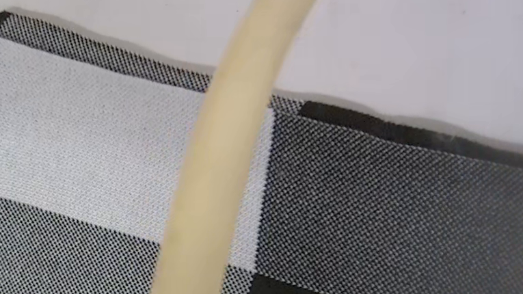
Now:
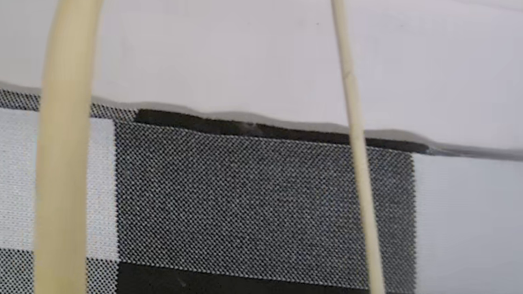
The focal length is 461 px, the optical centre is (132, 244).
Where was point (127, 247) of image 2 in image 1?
[267, 258]
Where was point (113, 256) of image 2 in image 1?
[248, 266]
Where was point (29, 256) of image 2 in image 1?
[154, 248]
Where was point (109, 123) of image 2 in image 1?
[268, 112]
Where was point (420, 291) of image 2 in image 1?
out of view
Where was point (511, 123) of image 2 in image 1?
out of view
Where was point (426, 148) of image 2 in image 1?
out of view
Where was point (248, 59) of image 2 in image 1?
[455, 56]
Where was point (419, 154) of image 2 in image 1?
out of view
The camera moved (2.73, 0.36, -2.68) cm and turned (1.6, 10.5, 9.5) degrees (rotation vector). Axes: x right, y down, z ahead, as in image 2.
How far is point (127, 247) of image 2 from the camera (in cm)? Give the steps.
Match in image 1: (267, 258)
Lens distortion: small
Without the rotation = (267, 258) rotated by (-1.6, -10.5, -9.5) degrees = (181, 255)
Shift in x = 181 - 127 = 54 px
Pixels from centre = 181 - 132 = 49 px
Depth = (focal length · move right - pixels from centre · move ahead) / shift = (461 · 2.73 - 49 · (-2.68)) / 54 = (1258.53 - (-131.32)) / 54 = 1389.85 / 54 = 25.7 cm
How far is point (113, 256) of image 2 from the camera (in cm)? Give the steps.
Match in image 1: (248, 266)
Lens distortion: small
Without the rotation = (248, 266) rotated by (-1.6, -10.5, -9.5) degrees = (165, 266)
Shift in x = 165 - 113 = 52 px
Pixels from centre = 165 - 132 = 33 px
Depth = (focal length · move right - pixels from centre · move ahead) / shift = (461 · 2.73 - 33 · (-2.68)) / 52 = (1258.53 - (-88.44)) / 52 = 1346.97 / 52 = 25.9 cm
